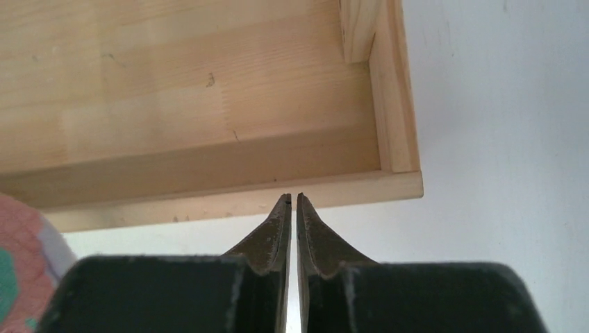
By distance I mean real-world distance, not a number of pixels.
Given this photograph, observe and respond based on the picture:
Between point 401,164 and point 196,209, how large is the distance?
139mm

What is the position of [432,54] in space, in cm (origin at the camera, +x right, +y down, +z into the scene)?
(9.8, -8.1, 21.5)

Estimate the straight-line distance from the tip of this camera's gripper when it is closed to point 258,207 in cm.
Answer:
5.8

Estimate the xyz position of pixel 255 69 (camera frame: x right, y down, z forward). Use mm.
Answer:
(-32, -75, 231)

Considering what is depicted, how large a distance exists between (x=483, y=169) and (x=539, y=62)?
83 mm

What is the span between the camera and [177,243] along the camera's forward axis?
0.804 ft

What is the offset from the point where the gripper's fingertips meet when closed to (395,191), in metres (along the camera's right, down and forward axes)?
(0.061, -0.002, 0.032)

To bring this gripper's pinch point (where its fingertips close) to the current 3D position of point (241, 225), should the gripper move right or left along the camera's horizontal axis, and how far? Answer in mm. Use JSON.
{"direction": "left", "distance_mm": 43}

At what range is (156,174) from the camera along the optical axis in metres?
0.243

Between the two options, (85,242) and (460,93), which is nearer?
(460,93)

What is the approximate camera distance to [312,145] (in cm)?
22.6

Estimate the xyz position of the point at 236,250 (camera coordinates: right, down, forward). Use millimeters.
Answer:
(-17, 24, 84)

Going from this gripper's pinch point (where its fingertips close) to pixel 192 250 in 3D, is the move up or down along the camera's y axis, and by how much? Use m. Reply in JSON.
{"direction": "down", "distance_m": 0.052}

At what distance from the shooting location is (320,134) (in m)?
0.225

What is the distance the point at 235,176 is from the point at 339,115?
9.3 centimetres

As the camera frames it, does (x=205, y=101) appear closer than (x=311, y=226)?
No

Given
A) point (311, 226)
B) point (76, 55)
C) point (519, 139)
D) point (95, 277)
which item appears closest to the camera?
point (95, 277)

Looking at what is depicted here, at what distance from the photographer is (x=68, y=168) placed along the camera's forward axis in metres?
0.257

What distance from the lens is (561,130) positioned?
0.670 feet

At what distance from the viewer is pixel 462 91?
0.697 ft

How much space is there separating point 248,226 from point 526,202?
8.02 inches

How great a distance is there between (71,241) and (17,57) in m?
0.165

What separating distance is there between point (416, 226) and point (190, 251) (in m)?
0.178

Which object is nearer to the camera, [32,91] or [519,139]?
[519,139]

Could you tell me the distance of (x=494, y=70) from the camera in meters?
0.209

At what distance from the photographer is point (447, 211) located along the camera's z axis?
21.6 cm

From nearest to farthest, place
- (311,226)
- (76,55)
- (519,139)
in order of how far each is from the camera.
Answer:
(311,226), (519,139), (76,55)
